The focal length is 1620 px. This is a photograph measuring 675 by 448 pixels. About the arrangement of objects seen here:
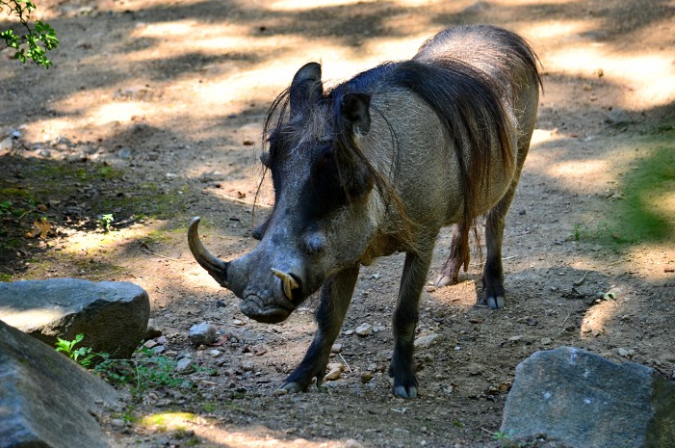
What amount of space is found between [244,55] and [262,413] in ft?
38.5

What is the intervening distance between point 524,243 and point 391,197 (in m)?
4.46

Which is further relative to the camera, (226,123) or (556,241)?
(226,123)

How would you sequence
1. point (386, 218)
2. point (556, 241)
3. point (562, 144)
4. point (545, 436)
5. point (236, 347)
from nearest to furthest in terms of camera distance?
point (545, 436) < point (386, 218) < point (236, 347) < point (556, 241) < point (562, 144)

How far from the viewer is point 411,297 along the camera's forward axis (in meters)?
8.30

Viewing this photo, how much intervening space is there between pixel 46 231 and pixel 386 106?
3.59m

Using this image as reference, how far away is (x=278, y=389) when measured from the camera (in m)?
7.87

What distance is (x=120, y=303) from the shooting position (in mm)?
7486

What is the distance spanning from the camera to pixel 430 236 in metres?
8.24

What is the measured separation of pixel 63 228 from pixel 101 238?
291 millimetres

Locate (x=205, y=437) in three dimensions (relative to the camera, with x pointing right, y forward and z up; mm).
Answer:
(-492, 6029, -797)

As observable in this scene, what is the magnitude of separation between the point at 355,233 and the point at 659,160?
4.04 m

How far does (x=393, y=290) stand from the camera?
10656mm

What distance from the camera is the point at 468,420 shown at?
24.9 feet

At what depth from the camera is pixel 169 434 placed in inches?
235

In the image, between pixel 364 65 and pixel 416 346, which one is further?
pixel 364 65

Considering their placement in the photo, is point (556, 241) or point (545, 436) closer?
point (545, 436)

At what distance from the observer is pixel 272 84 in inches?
669

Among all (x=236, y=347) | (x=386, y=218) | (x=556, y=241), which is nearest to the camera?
(x=386, y=218)

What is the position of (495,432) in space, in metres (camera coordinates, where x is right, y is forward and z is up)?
(0.69, 7.10, -0.91)

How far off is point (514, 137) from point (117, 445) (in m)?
4.55

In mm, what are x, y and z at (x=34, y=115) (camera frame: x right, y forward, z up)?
(-3010, 16051, 1080)

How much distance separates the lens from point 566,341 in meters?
9.28
